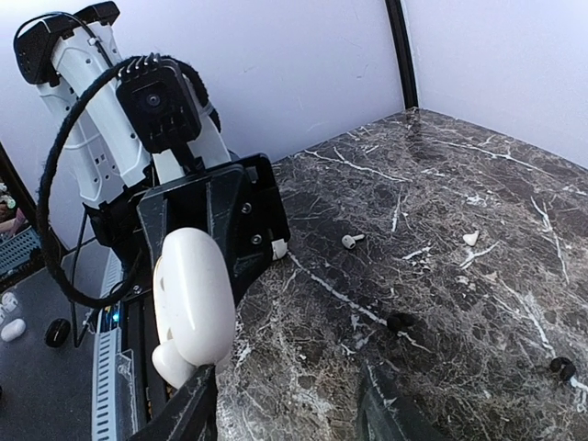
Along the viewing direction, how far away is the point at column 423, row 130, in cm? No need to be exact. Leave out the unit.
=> 64
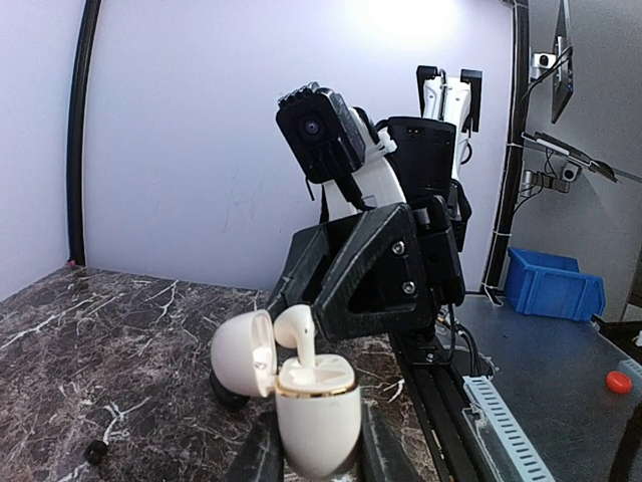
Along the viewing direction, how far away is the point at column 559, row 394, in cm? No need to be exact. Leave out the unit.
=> 37
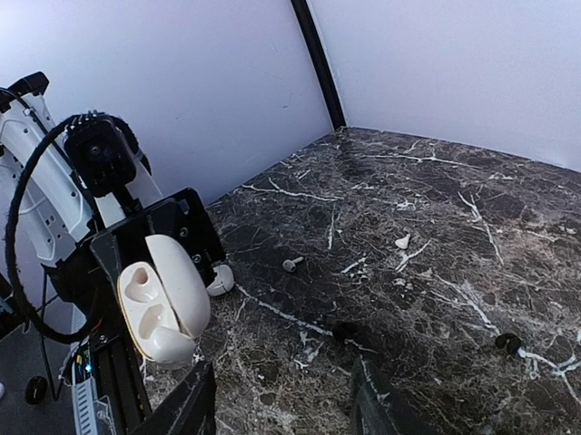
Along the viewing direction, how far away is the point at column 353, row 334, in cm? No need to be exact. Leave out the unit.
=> 31
